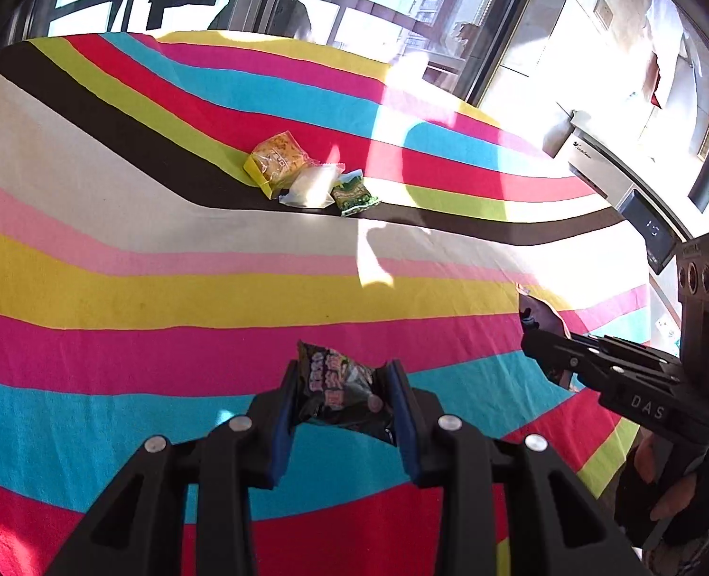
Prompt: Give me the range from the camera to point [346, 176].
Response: 307 millimeters.

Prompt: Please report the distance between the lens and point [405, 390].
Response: 90 millimeters.

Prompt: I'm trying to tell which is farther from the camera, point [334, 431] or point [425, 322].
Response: Point [425, 322].

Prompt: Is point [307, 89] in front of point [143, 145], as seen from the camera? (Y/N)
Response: N.

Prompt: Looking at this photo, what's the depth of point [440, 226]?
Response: 352 millimeters.

